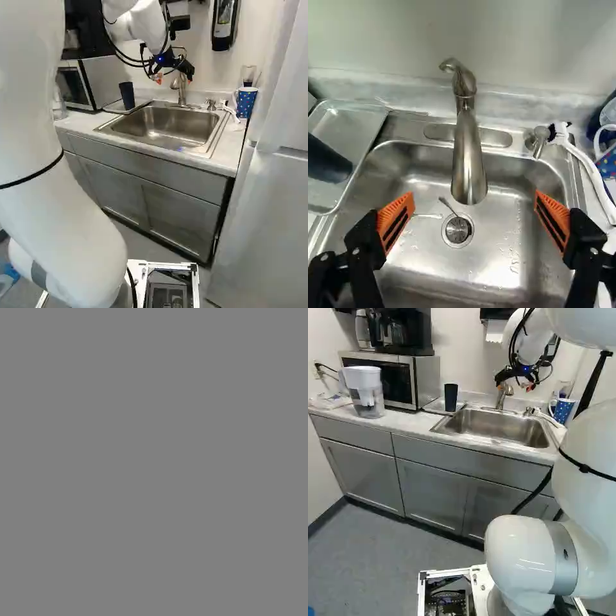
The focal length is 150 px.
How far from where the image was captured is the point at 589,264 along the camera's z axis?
0.282ft

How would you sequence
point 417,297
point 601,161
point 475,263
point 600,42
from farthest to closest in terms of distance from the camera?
point 475,263 > point 417,297 > point 601,161 > point 600,42

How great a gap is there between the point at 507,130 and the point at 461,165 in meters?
0.30

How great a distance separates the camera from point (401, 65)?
42.1 cm

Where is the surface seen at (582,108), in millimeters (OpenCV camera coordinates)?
(320, -122, 385)

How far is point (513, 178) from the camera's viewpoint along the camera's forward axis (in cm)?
51.0

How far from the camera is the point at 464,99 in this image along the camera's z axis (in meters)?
0.31

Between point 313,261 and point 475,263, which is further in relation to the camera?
point 475,263

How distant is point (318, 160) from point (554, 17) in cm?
53.7

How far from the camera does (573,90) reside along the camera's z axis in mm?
381

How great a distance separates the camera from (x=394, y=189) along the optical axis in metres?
0.57

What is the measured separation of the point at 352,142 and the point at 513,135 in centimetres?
46.6

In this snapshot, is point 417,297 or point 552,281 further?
point 417,297

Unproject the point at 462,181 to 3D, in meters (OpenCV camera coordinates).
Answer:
(0.001, 0.035, 0.193)

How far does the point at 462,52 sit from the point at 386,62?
0.685 ft

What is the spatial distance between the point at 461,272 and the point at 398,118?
52.3 centimetres

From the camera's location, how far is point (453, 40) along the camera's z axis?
1.120ft

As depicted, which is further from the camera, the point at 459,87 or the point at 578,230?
the point at 459,87

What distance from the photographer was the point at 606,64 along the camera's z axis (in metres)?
0.31

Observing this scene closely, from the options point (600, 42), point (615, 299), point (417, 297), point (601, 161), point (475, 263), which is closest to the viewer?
point (615, 299)

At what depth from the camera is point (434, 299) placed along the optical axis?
41.2 cm

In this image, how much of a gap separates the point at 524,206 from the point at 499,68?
446mm

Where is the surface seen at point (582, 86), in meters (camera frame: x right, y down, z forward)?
(0.304, -0.170, 0.369)
